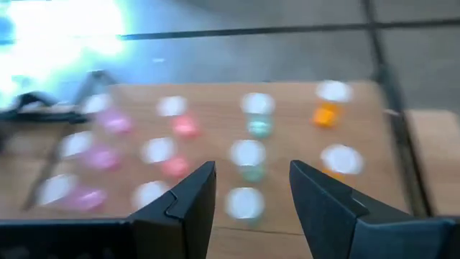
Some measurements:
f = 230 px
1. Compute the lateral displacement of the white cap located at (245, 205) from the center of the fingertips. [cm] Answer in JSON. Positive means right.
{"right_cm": -0.2}
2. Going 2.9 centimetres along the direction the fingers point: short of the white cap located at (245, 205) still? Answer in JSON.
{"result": true}
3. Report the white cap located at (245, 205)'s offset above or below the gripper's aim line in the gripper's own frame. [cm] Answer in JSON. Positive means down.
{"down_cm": 7.1}
